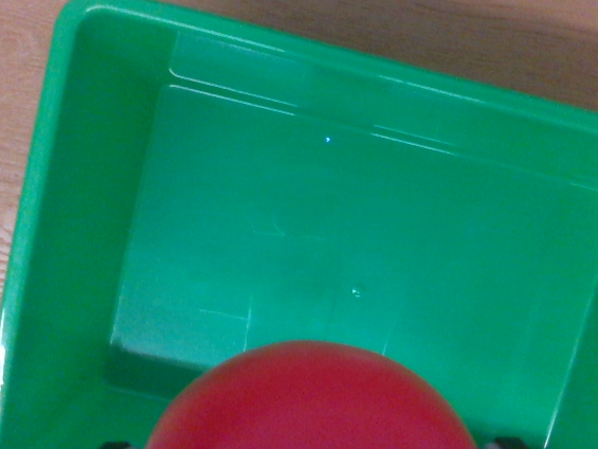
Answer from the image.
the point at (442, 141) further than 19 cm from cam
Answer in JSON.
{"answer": true}

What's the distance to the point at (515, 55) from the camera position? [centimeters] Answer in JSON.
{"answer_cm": 46.2}

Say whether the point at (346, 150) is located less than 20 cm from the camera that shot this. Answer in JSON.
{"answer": false}

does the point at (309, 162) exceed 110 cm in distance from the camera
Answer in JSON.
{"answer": false}

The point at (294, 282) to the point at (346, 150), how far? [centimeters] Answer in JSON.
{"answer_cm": 10.5}

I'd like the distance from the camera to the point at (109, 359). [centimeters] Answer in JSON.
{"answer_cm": 49.0}

